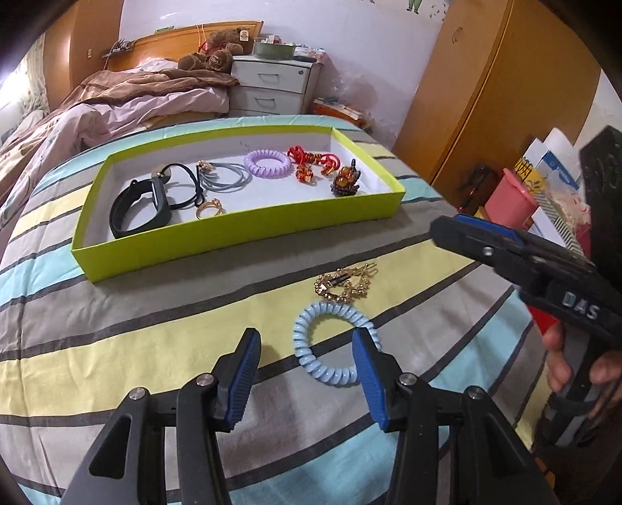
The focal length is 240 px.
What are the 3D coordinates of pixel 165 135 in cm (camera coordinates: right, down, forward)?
(-20.4, -19.4, 25.5)

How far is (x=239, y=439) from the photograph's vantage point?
0.313 feet

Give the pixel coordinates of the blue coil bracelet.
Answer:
[331,344]

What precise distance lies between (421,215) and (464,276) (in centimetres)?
8.4

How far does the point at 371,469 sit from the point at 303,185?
0.238m

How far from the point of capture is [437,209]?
26.3 cm

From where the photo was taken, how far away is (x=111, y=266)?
0.395ft

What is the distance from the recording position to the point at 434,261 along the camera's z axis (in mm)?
205

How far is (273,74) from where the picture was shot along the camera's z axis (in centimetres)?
82.7

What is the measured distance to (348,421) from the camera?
11.1 cm

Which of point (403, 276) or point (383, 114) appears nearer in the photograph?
point (403, 276)

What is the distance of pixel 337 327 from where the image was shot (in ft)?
0.480

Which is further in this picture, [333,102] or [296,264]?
[333,102]

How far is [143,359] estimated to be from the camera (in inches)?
4.17

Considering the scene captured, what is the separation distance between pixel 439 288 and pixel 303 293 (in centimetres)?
12.1

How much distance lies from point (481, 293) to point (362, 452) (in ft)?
0.617

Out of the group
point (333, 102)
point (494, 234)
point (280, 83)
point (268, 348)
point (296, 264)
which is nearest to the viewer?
point (494, 234)

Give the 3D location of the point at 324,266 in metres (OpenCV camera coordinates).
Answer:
(0.011, -0.004, 0.173)
